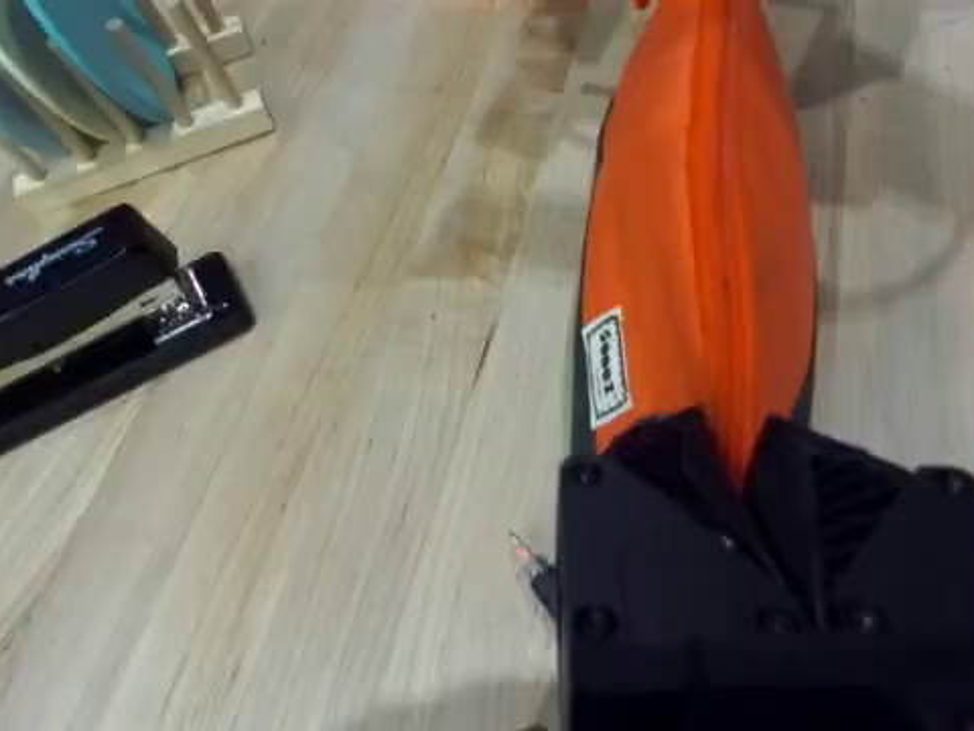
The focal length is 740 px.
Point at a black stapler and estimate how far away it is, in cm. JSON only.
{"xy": [94, 271], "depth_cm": 26.8}
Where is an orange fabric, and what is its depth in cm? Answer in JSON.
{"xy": [699, 256], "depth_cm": 19.7}
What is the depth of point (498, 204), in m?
0.340
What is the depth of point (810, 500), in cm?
14.7
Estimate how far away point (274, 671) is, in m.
0.252
